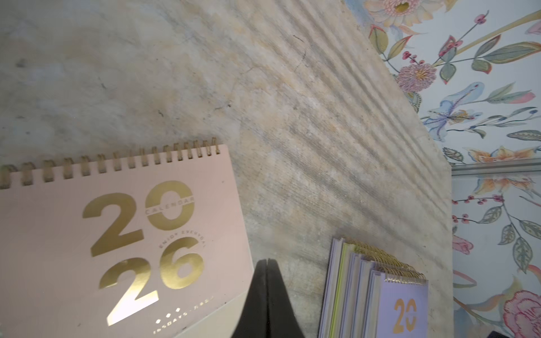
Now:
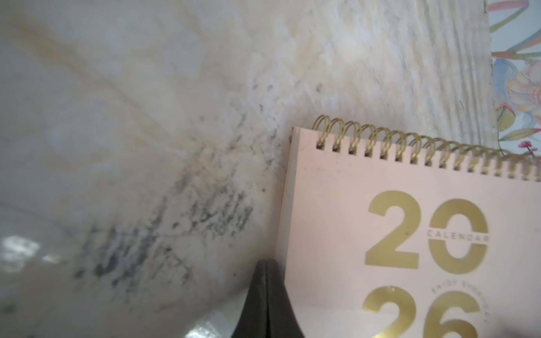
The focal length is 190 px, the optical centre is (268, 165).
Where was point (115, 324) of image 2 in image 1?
out of view
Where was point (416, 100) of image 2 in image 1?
[208, 46]
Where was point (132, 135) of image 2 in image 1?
out of view
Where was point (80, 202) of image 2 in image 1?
out of view
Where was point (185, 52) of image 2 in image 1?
out of view
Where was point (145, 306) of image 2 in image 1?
out of view
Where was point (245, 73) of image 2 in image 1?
out of view
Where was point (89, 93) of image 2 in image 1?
out of view
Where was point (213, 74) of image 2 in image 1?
out of view
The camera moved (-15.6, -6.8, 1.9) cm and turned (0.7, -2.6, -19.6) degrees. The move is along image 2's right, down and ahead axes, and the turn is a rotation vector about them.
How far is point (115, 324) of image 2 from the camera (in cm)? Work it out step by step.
In image 1: out of view, so can't triangulate
Depth by eye ≈ 6.6 cm
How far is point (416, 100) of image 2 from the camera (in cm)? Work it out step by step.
In image 1: (208, 46)
Lens distortion: small, but non-square pixels can throw off triangulation
Depth by eye ≈ 18.4 cm
